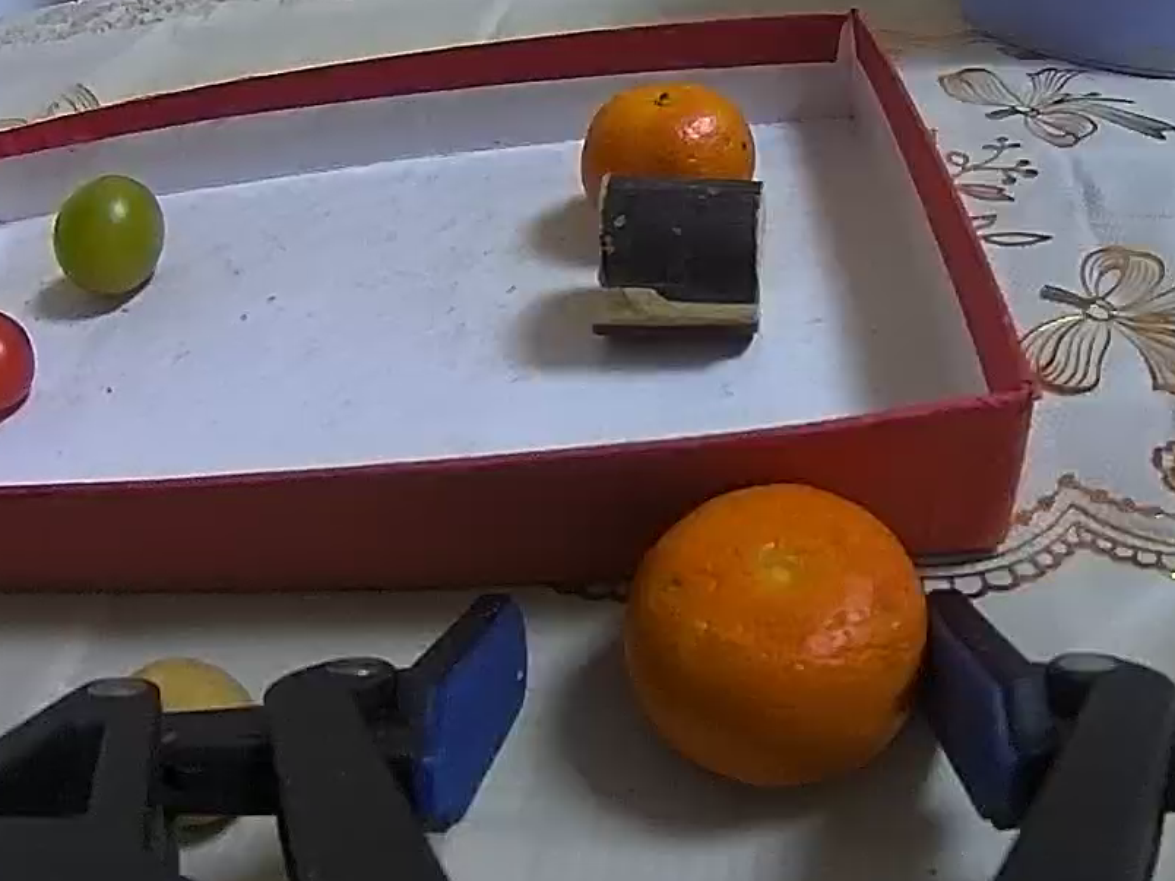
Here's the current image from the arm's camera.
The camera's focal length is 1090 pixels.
Is the green fruit at (x=105, y=227) at a smaller or larger distance from the camera than the orange at (x=770, y=636)? Choose closer or farther.
A. closer B. farther
Answer: B. farther
How does the orange at (x=770, y=636) compare with the red-rimmed white tray at (x=357, y=379) in distance from the camera? Choose closer or farther.
A. farther B. closer
Answer: B. closer
Judging by the photo, is the orange at (x=770, y=636) more to the left or more to the right than the red-rimmed white tray at (x=357, y=379)?
A. right B. left
Answer: A. right
The orange at (x=770, y=636) is the target. Which way does the green fruit at (x=105, y=227) have to move in the image to reach it, right or left?
A. left B. right
Answer: B. right
To be placed on the green fruit at (x=105, y=227), does the orange at (x=770, y=636) have to go down or up in the frame?
A. down B. up
Answer: B. up
Which vertical direction in the frame gets the red-rimmed white tray at (x=357, y=379) over to the green fruit at (x=105, y=227)?
A. down B. up
Answer: B. up
Is the measured width of the orange at (x=770, y=636) below 3 inches?
A. Yes B. No
Answer: A. Yes
